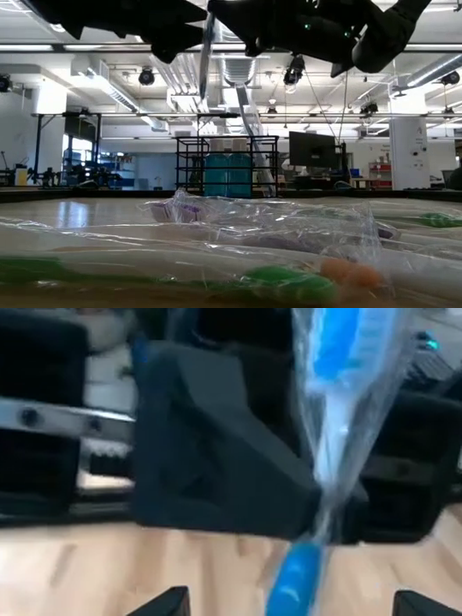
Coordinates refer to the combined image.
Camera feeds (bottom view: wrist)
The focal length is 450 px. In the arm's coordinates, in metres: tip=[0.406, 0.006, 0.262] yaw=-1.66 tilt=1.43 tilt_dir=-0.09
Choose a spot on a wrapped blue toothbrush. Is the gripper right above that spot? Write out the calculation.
Wrapped blue toothbrush: at (281, 594)
Going straight down, the gripper lands at: (293, 607)
Error right in the picture ~ -0.003 m
Error up in the picture ~ -0.004 m
Picture right, in the arm's axes = (cos(yaw), sin(yaw)) = (cos(-1.66), sin(-1.66)) = (-0.089, -0.996)
Picture up, in the arm's axes = (-sin(yaw), cos(yaw)) = (0.996, -0.089)
Move = error right * picture right + error up * picture up = -0.003 * (-0.089, -0.996) + (-0.004) * (0.996, -0.089) = (-0.004, 0.003) m
Target = tip + move = (0.406, 0.006) + (-0.004, 0.003) = (0.402, 0.009) m
Distance to move = sqrt((-0.004)**2 + 0.003**2) = 0.005 m
Lined up (within 0.02 m)? 0.005 < 0.02, so yes
